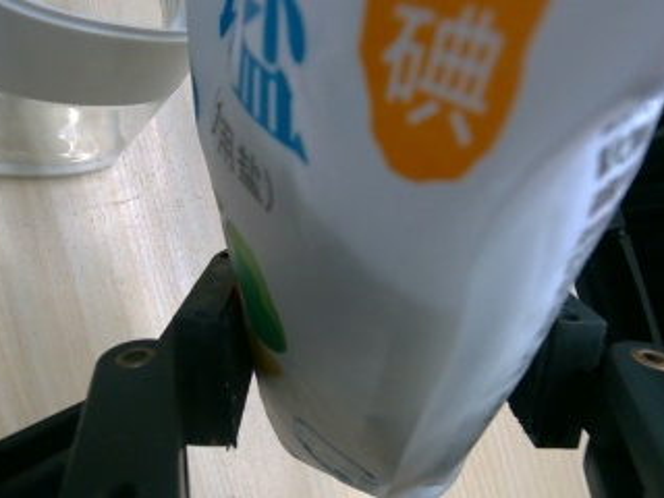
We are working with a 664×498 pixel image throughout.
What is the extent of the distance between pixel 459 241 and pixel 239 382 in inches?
2.01

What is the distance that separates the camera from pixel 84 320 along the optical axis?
176 mm

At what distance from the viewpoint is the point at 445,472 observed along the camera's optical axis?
7.9 cm

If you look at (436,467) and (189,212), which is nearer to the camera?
(436,467)

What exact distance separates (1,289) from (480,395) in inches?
6.76

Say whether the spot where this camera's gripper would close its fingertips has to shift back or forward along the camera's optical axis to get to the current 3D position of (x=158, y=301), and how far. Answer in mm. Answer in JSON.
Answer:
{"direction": "forward", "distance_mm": 85}

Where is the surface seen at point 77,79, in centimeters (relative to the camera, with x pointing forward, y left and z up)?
(11.5, 6.6, 4.4)

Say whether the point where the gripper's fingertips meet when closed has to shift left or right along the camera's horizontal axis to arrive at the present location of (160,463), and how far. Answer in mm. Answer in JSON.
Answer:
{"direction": "left", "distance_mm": 26}

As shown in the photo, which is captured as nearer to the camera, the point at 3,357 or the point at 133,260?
the point at 3,357

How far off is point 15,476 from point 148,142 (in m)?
0.176

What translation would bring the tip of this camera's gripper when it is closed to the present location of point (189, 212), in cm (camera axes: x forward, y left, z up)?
(10.4, 7.6, 2.4)

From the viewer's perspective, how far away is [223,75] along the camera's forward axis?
0.175ft

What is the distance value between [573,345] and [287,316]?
46mm

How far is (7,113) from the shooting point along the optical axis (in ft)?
0.497

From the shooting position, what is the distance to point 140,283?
0.194m

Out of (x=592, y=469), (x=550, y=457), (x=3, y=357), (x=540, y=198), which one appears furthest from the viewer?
(x=550, y=457)

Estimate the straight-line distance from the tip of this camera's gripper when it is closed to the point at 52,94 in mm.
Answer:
95

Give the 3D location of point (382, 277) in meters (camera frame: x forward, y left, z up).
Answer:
(0.052, -0.006, -0.003)

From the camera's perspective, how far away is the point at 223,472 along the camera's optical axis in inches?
7.86

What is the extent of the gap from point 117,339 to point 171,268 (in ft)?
0.125

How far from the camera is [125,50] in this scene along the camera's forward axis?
110 millimetres

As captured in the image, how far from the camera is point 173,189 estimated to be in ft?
0.701

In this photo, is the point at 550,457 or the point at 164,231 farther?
the point at 550,457

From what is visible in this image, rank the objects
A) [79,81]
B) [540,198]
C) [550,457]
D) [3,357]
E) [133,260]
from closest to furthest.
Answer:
[540,198] < [79,81] < [3,357] < [133,260] < [550,457]

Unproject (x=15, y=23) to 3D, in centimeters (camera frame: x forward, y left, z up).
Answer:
(9.3, 6.7, 4.8)

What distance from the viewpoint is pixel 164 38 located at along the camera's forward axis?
0.112 m

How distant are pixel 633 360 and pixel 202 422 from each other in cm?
6.8
